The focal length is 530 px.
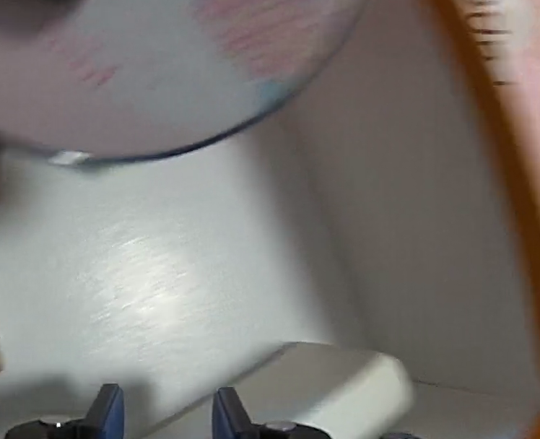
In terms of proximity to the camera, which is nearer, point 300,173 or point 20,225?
point 20,225

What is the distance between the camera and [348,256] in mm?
255

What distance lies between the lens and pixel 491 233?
0.602 feet

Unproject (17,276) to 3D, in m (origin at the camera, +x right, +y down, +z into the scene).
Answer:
(-0.099, 0.022, 0.196)

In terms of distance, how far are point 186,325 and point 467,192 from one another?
0.430 feet

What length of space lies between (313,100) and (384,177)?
4.7cm

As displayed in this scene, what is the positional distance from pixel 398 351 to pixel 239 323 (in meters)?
0.077

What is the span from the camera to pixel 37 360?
195 mm

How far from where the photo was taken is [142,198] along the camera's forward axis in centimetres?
22.9

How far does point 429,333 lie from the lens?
8.82 inches

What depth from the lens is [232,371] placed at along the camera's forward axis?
24.0 centimetres

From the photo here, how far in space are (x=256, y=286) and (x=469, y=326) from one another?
10.0 centimetres

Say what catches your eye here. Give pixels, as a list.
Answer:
- mirror (153, 3)
- white bar (333, 375)

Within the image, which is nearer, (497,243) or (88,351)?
(497,243)

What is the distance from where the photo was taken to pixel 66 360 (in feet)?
0.664

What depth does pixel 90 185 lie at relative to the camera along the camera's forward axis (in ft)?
0.702

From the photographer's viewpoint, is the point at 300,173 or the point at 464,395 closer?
the point at 464,395

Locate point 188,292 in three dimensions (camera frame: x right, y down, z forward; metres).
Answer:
(-0.036, 0.032, 0.236)
